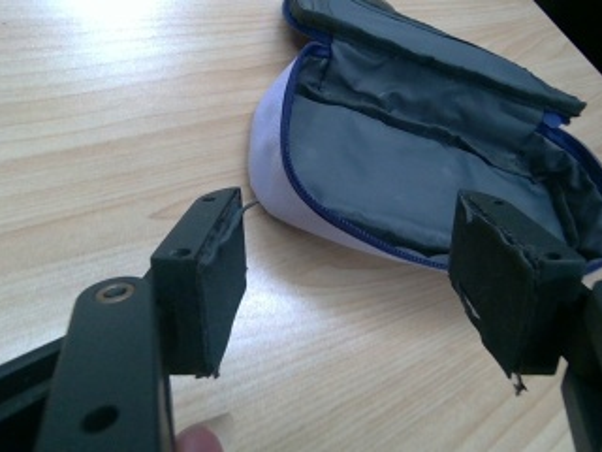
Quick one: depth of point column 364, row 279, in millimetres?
211
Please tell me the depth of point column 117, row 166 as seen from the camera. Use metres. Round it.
0.20
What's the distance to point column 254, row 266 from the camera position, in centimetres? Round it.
20
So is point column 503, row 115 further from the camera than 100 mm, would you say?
Yes
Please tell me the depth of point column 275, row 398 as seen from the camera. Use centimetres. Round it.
17
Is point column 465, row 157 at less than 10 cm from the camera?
No
